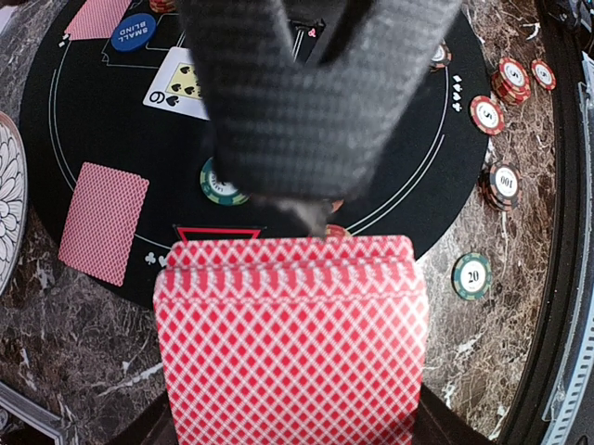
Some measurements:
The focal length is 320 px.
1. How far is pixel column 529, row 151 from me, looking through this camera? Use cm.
24.8 cm
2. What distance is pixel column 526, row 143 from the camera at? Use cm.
24.9 cm
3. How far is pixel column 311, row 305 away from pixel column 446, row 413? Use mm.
45 mm
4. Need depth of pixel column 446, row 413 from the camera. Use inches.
2.4 in
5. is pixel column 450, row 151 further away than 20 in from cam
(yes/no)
No
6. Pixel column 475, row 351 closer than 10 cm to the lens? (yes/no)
No
